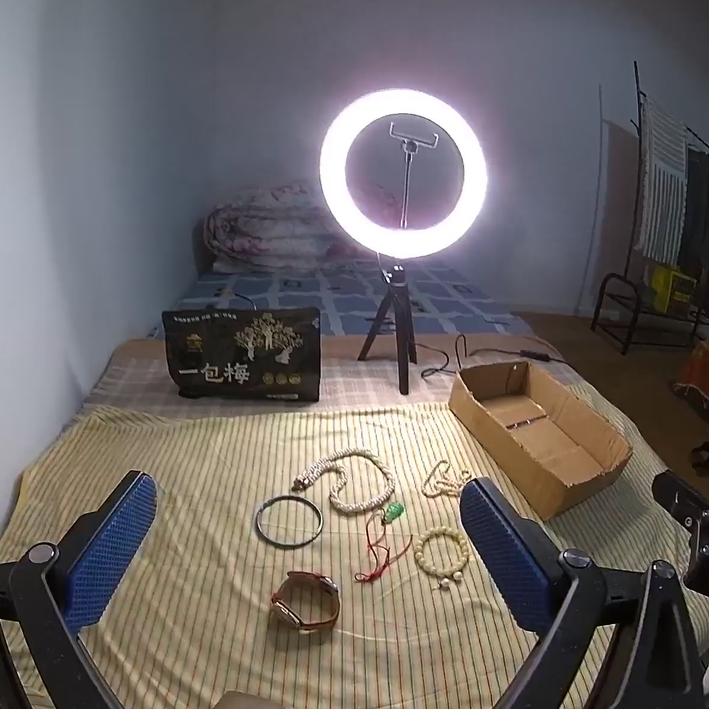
From this photo, how wide is the bag at 221,352?
=> roughly 0.134 metres
How far into the scene is the tripod at 397,292, counting from the camera?
=> roughly 0.568 metres
What is the distance between the camera and the striped cloth at 414,663?
=> roughly 0.226 metres
How long would the bag at 221,352 be if I held it up to a ruler?
=> roughly 0.233 metres
